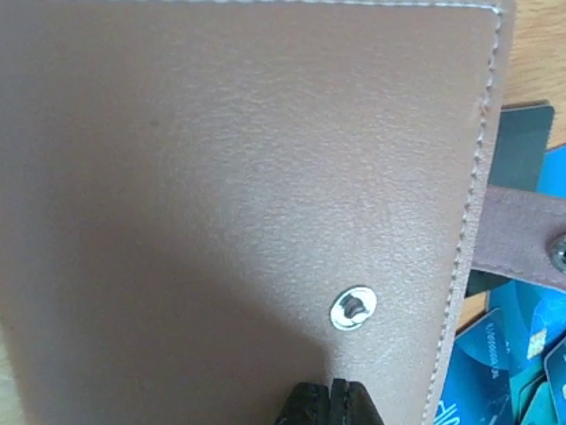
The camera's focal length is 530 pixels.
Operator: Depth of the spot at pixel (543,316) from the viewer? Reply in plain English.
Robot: In camera coordinates, the spot at pixel (543,316) has a depth of 6.8 inches.
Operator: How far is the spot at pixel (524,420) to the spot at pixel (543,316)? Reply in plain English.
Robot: The straight-line distance between the spot at pixel (524,420) and the spot at pixel (543,316) is 1.9 inches.
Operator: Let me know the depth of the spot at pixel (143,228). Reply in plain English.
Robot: Measured from the camera, the spot at pixel (143,228) is 2.8 inches away.
